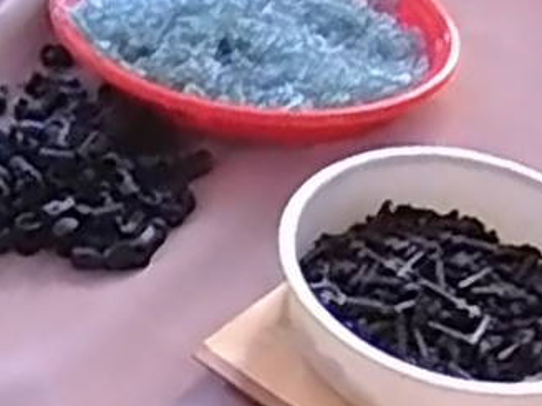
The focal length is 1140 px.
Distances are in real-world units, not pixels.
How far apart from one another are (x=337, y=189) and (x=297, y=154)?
0.055 m

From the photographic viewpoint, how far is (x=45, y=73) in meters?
0.695

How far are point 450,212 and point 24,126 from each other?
0.234 metres

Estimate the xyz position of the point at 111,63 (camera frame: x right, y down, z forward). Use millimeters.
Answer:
(-91, -80, 646)

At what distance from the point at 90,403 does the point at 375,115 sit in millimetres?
245

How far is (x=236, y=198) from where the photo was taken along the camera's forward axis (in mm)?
616

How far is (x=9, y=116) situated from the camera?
0.663 metres

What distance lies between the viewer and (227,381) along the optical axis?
0.511m

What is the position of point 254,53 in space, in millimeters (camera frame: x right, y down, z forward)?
(-10, -90, 683)

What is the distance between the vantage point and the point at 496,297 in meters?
0.554

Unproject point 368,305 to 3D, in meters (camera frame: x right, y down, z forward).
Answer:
(0.044, 0.047, 0.530)

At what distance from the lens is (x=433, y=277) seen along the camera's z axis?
55.0 centimetres

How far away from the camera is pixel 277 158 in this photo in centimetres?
64.3

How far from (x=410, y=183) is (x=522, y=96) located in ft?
0.574

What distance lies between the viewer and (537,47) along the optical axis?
0.790 metres

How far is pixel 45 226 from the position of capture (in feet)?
1.880
